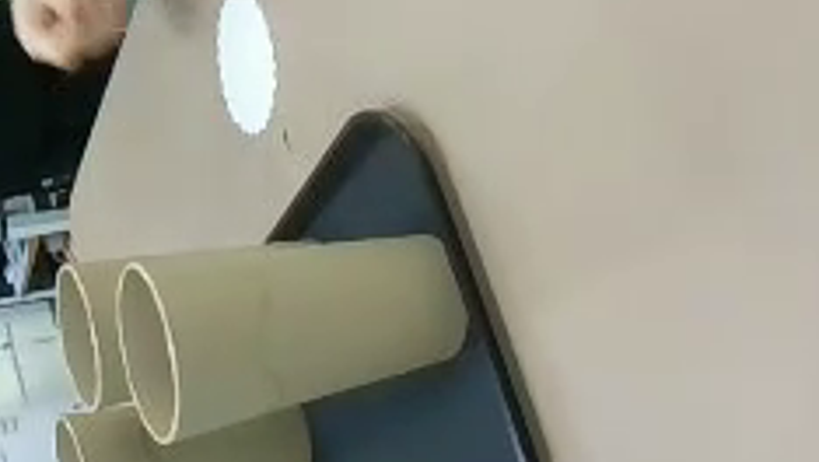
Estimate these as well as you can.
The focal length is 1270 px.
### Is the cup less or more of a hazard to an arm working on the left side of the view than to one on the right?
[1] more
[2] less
[1] more

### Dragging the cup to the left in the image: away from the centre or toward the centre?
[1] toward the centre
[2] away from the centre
[2] away from the centre

